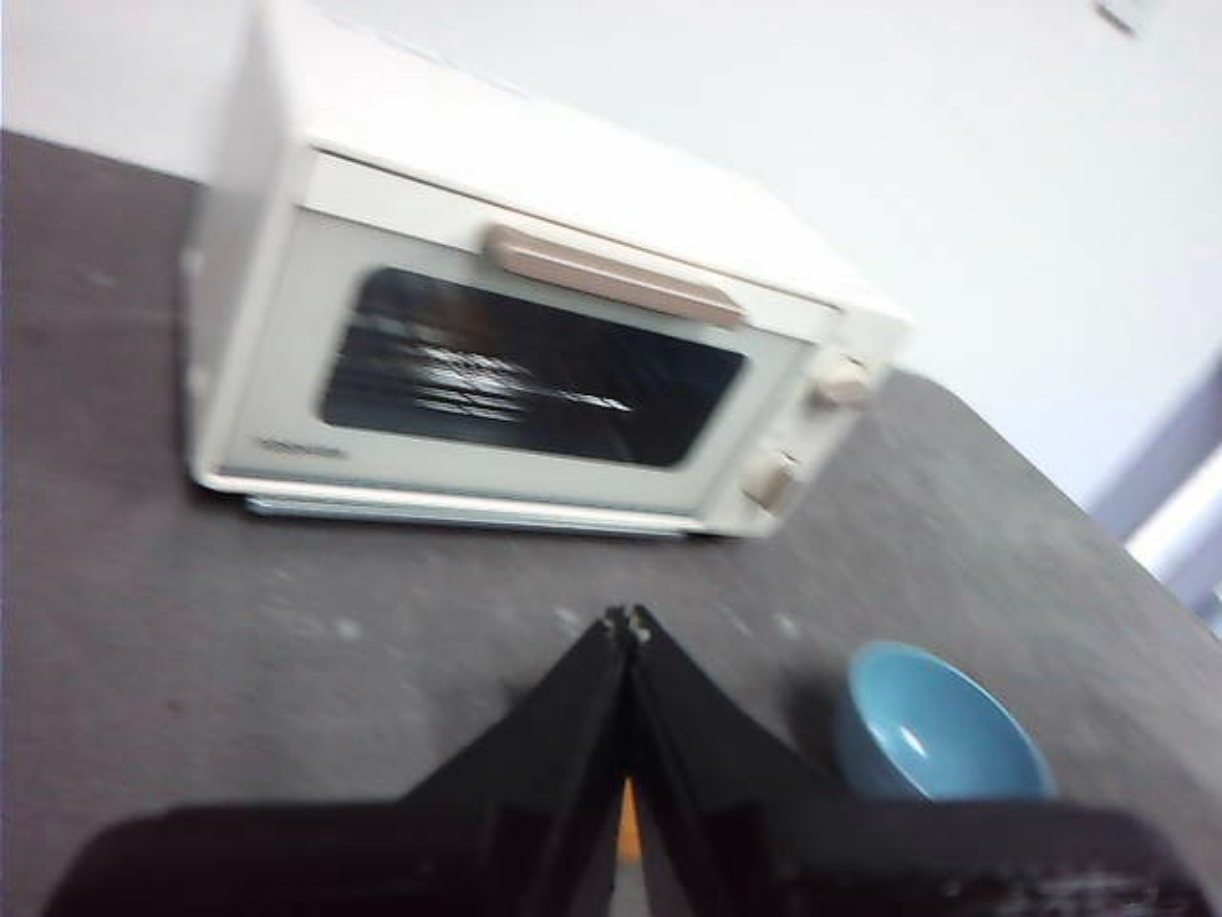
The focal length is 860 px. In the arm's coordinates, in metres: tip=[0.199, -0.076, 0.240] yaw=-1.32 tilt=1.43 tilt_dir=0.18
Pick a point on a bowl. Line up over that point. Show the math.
Bowl: pixel (938, 723)
Where the gripper would land: below the picture
Gap right in the picture ≈ 0.293 m
Gap up in the picture ≈ 0.277 m
Picture right, in the arm's axes = (cos(yaw), sin(yaw)) = (cos(-1.32), sin(-1.32)) = (0.248, -0.969)
Picture up, in the arm's axes = (-sin(yaw), cos(yaw)) = (0.969, 0.248)
Move = gap right · picture right + gap up · picture up = 0.293 · (0.248, -0.969) + 0.277 · (0.969, 0.248) = (0.341, -0.215) m
New position = tip + move = (0.199, -0.076) + (0.341, -0.215) = (0.540, -0.291) m
Length of the move = √(0.341² + (-0.215)²) = 0.403 m
Lined up before the move (within 0.02 m)? 0.403 ≥ 0.02, so no
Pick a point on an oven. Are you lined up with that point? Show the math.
Oven: pixel (516, 363)
Where the gripper would land: below the picture
Gap right in the picture ≈ -0.014 m
Gap up in the picture ≈ 0.306 m
Picture right, in the arm's axes = (cos(yaw), sin(yaw)) = (cos(-1.32), sin(-1.32)) = (0.248, -0.969)
Picture up, in the arm's axes = (-sin(yaw), cos(yaw)) = (0.969, 0.248)
Move = gap right · picture right + gap up · picture up = -0.014 · (0.248, -0.969) + 0.306 · (0.969, 0.248) = (0.293, 0.089) m
New position = tip + move = (0.199, -0.076) + (0.293, 0.089) = (0.492, 0.013) m
Length of the move = √(0.293² + 0.089²) = 0.306 m
Lined up (within 0.02 m)? 0.306 ≥ 0.02, so no
